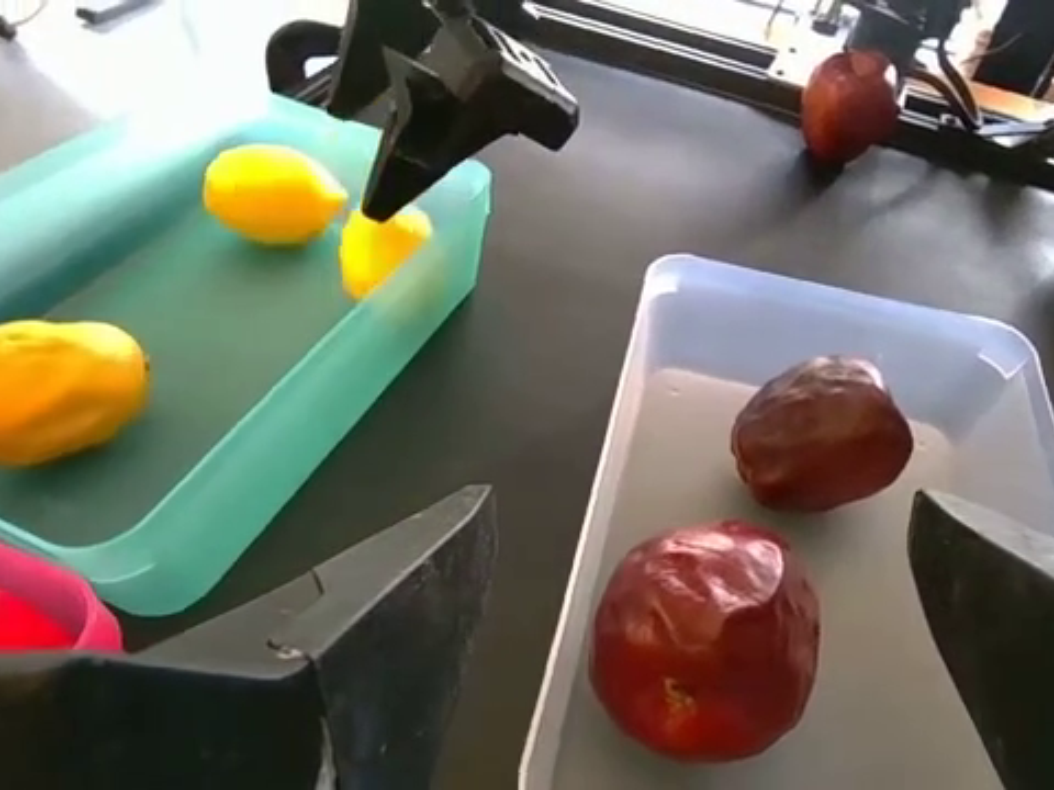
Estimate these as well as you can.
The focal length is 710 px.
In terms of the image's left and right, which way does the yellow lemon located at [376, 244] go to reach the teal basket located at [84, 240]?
left
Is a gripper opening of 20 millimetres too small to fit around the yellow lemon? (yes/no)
Yes.
